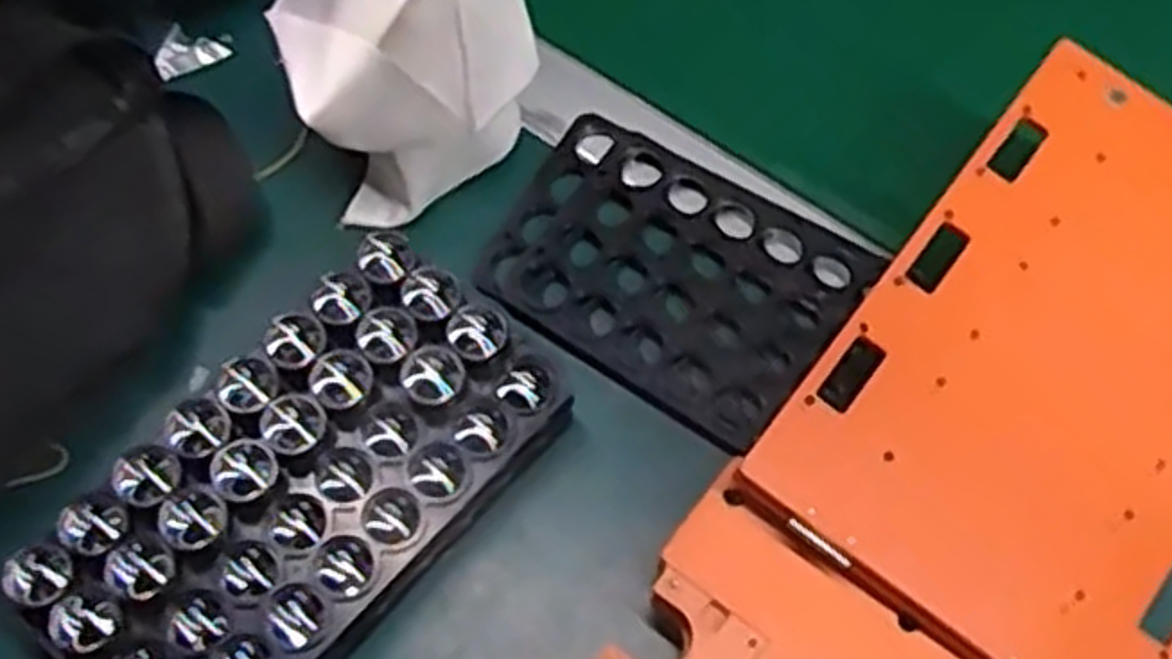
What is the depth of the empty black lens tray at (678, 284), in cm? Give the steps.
Endpoints: (530, 183), (814, 365)
Physical size ≈ 14.3 cm
Size in the image = sqrt((814 - 530)^2 + (365 - 183)^2) = 337 px
Focal length ≈ 1170 px
Distance from the camera = focal length * physical size / size in the image = 1170 * 14.3 / 337 = 49.6 cm
